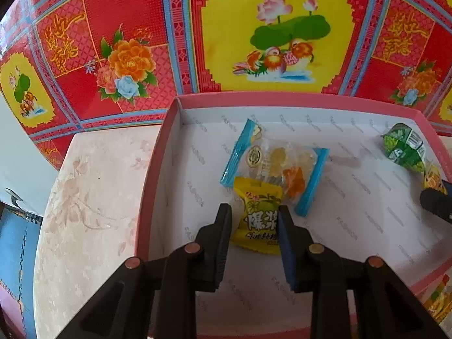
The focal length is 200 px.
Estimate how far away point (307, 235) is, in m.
0.089
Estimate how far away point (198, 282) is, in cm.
6.4
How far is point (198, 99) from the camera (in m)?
0.158
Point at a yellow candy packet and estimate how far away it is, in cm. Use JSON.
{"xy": [256, 218], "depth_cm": 11.4}
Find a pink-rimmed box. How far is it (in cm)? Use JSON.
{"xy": [325, 97], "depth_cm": 16.9}
